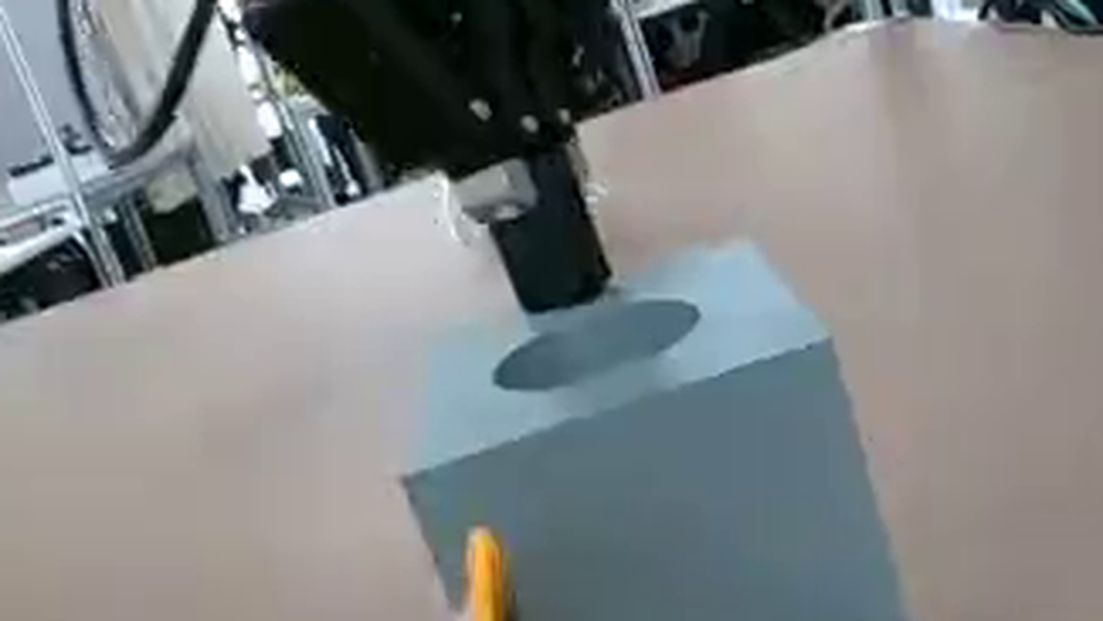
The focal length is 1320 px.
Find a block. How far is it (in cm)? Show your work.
Location: (660, 453)
Edges: (445, 585), (860, 446)
Span in pixels = sqrt((860 - 445)**2 + (585 - 446)**2) = 438 px
Actual span ~ 8.7 cm
Distance = focal length * actual span / span in pixels = 1320 * 8.7 / 438 = 26.2 cm
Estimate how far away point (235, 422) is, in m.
0.686
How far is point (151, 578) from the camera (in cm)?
49.9
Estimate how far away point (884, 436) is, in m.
0.404
